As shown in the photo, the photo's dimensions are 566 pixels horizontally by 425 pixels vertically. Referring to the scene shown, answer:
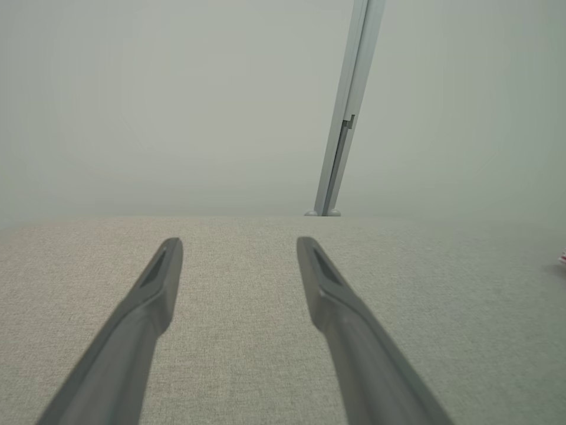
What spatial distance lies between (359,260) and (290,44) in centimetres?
52.0

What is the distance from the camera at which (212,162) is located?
0.721 meters

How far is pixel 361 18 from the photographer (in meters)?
0.673

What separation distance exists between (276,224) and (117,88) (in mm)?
481

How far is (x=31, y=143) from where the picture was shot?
0.594 m

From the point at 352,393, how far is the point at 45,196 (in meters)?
0.854

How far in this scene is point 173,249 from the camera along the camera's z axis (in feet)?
0.304

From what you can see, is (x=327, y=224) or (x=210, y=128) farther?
(x=210, y=128)

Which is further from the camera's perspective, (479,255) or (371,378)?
(479,255)

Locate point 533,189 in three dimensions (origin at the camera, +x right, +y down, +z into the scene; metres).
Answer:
(0.799, -0.072, 0.995)

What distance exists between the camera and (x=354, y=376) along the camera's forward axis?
0.206ft

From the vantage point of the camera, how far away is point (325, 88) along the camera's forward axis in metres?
0.716

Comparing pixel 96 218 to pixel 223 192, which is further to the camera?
pixel 223 192

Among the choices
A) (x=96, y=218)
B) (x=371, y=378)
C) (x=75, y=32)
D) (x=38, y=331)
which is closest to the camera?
(x=371, y=378)

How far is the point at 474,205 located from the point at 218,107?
0.844 metres

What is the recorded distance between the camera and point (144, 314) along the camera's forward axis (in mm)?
70

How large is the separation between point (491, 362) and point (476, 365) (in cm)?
1.8

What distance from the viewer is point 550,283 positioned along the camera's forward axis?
0.414 metres

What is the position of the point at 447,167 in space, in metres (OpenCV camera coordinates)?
(0.472, -0.129, 0.889)

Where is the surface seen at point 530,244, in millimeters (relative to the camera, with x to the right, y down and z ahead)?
(426, 55, 531)

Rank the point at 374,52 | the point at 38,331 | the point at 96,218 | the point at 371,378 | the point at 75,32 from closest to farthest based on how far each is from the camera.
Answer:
1. the point at 371,378
2. the point at 38,331
3. the point at 96,218
4. the point at 75,32
5. the point at 374,52

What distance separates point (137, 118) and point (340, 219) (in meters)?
0.508

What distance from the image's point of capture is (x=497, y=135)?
0.877 metres
